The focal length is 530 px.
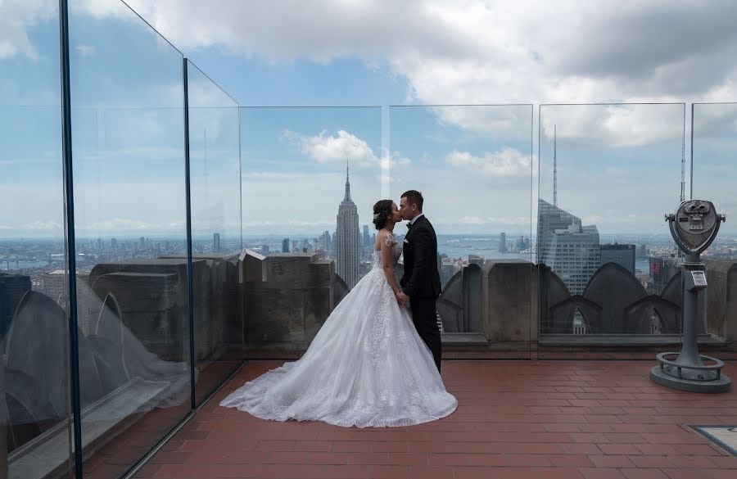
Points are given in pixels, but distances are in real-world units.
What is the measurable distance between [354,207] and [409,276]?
1.43 m

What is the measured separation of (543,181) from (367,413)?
3274 mm

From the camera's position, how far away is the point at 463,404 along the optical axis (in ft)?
14.5

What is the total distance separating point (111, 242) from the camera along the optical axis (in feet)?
9.81

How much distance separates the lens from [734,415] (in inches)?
164

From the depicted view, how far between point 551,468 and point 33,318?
2972 mm

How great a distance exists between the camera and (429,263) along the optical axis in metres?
4.59

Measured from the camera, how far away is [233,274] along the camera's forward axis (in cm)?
542

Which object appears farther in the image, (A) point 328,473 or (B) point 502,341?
(B) point 502,341

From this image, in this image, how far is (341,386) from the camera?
13.8 ft

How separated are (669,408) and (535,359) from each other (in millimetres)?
1660

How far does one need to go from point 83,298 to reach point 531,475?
2.73 m

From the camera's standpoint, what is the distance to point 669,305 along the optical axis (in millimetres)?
6039

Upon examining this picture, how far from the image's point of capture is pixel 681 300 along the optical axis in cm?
603

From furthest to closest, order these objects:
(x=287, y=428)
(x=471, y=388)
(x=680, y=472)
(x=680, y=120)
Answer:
(x=680, y=120) > (x=471, y=388) > (x=287, y=428) > (x=680, y=472)

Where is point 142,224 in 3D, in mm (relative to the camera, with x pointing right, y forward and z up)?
(-1441, 3350, 94)

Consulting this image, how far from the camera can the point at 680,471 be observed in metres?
3.22

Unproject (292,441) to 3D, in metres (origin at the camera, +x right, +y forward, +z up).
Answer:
(-0.53, 3.67, -1.41)

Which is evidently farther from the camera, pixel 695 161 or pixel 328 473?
pixel 695 161

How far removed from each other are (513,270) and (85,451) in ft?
14.7

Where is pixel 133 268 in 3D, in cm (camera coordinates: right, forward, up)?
(-146, 328, -18)

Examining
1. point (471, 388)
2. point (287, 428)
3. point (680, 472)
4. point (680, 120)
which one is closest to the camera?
point (680, 472)

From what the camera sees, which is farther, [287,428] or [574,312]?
[574,312]
